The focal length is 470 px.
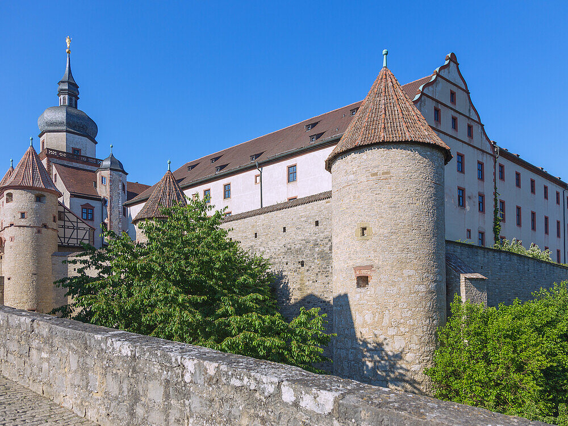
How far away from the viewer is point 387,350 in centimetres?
1293

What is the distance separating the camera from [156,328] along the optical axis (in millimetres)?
12133

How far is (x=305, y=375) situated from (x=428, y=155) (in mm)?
11613

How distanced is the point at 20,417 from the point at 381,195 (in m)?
10.8

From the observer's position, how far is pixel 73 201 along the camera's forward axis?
131 ft

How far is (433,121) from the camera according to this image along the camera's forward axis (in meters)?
24.3

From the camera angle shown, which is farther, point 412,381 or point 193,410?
point 412,381

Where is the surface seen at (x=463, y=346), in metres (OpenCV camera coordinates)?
(4.79, 3.58, 12.67)

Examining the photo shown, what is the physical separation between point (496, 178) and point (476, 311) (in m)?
18.1

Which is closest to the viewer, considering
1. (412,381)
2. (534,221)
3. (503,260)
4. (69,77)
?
(412,381)

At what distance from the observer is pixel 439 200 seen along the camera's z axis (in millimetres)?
14028

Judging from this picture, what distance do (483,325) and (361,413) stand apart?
464 inches

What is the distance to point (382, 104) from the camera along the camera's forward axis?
1483 centimetres

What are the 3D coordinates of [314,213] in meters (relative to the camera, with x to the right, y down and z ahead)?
(1.15, 0.03, 17.65)

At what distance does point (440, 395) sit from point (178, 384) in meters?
10.8

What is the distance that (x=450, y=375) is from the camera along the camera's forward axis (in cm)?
1265

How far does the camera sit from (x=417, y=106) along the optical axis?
76.1 feet

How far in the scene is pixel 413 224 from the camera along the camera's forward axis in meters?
13.4

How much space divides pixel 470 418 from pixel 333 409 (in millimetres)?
762

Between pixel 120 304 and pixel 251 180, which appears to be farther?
pixel 251 180

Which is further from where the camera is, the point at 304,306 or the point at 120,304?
the point at 304,306

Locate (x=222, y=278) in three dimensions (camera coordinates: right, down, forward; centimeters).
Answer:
(-187, 199, 1437)

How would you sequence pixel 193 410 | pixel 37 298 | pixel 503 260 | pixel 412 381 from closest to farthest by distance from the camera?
pixel 193 410, pixel 412 381, pixel 503 260, pixel 37 298
